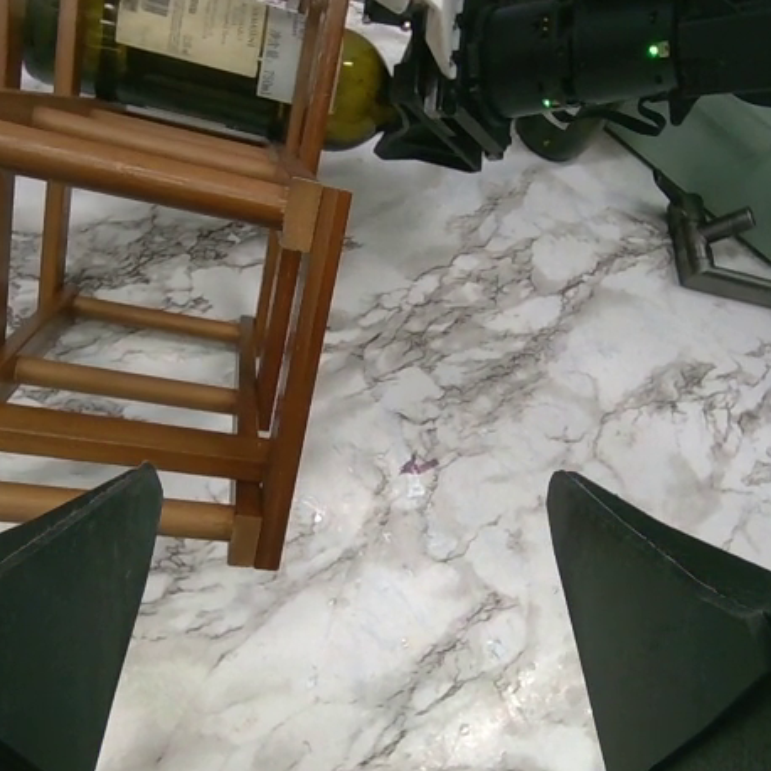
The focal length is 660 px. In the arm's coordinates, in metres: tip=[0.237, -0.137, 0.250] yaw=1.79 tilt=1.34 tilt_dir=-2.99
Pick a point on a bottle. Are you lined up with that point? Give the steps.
Bottle: pixel (211, 56)
Spot straight below the gripper: (240, 626)
Offset right in the image ≈ -0.058 m
Offset up in the image ≈ 0.293 m
Image right, in the arm's axes = (cos(yaw), sin(yaw)) = (cos(1.79), sin(1.79)) = (-0.217, 0.976)
Image up, in the arm's axes = (-sin(yaw), cos(yaw)) = (-0.976, -0.217)
Move = offset right × image right + offset up × image up = -0.058 × (-0.217, 0.976) + 0.293 × (-0.976, -0.217) = (-0.273, -0.120) m
New position = tip + move = (0.237, -0.137) + (-0.273, -0.120) = (-0.036, -0.257) m
Distance to move = √((-0.273)² + (-0.120)²) = 0.298 m
Lined up (within 0.02 m)? 0.298 ≥ 0.02, so no
